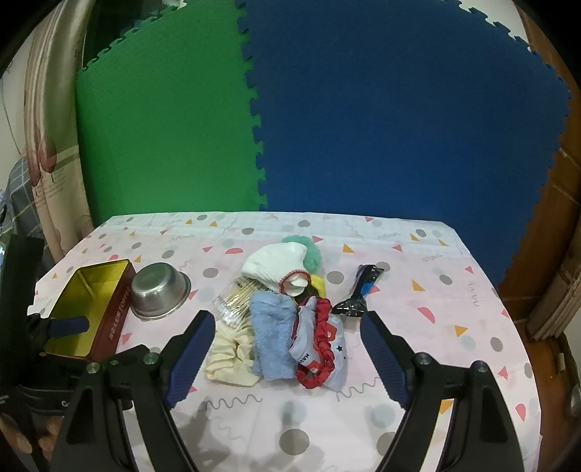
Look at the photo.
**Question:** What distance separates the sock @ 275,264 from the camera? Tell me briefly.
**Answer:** 31.5 centimetres or so.

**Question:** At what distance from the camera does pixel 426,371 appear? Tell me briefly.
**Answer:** Its depth is about 6.1 centimetres.

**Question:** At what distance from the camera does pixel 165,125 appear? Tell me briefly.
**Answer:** Close to 51.6 centimetres.

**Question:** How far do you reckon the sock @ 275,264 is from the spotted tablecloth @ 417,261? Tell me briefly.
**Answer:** Just about 31.8 centimetres.

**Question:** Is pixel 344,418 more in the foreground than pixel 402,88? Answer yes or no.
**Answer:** yes

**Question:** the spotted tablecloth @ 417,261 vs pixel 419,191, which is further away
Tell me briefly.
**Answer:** Pixel 419,191 is the farther one.

